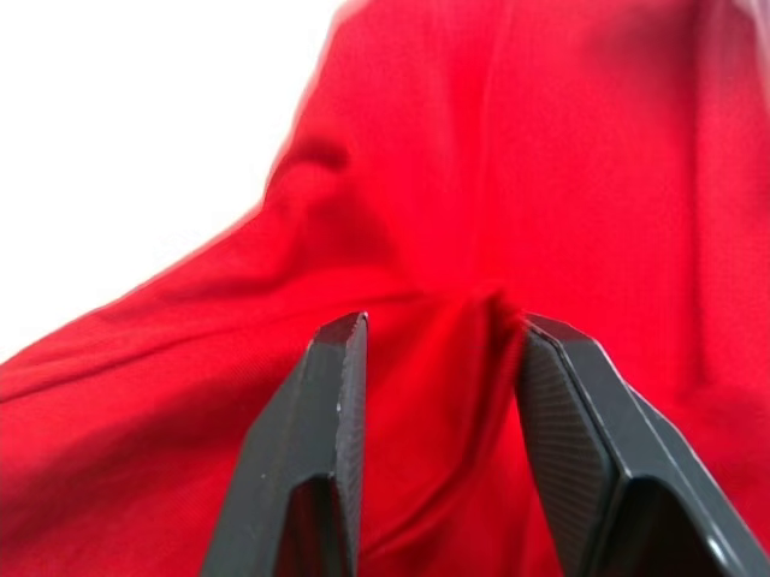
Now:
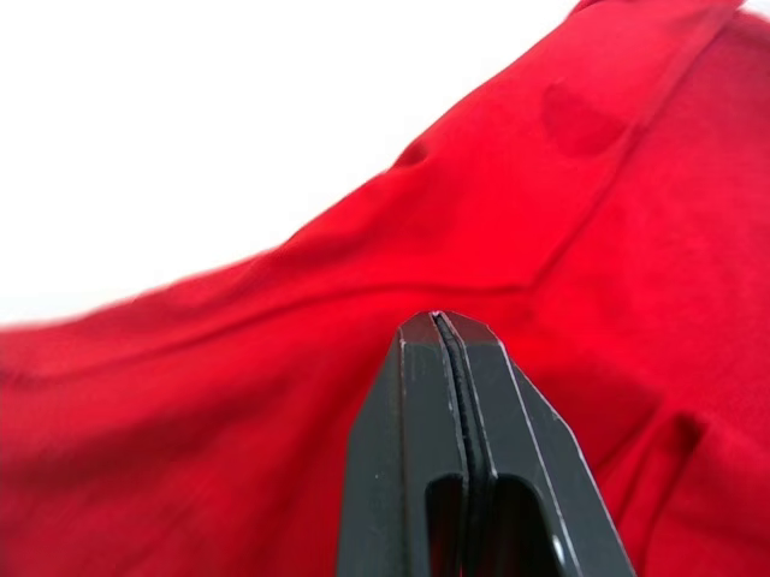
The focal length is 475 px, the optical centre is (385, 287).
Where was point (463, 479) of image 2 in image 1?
on the gripper
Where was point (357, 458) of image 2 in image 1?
on the gripper
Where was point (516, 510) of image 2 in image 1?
on the gripper
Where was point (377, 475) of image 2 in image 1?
on the gripper
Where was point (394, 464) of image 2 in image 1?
on the gripper
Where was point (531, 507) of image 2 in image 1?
on the gripper
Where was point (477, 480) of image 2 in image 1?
on the gripper
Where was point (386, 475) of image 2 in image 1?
on the gripper
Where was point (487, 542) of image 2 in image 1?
on the gripper
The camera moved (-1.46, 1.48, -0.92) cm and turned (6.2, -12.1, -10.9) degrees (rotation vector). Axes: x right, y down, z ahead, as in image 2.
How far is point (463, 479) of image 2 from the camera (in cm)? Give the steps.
Match in image 1: it moves with the camera, so can't triangulate
Depth by eye ≈ 5.6 cm
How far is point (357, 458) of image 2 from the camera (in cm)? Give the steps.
Match in image 1: it moves with the camera, so can't triangulate
Depth by eye ≈ 6.0 cm
